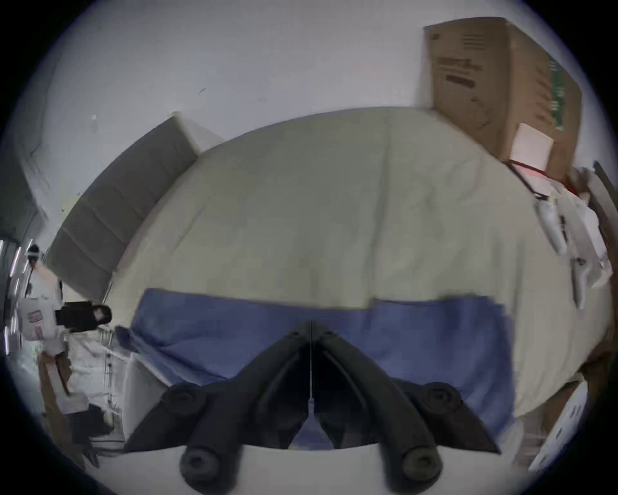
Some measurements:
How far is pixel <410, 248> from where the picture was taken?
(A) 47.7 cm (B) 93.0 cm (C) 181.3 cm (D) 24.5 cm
(D)
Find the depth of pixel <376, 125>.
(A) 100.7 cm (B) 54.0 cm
(B)
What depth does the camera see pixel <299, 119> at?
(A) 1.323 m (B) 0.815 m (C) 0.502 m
(B)
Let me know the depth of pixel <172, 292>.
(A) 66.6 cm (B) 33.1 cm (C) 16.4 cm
(B)
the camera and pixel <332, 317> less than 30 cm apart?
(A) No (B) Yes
(B)
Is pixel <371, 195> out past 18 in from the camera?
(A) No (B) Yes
(A)
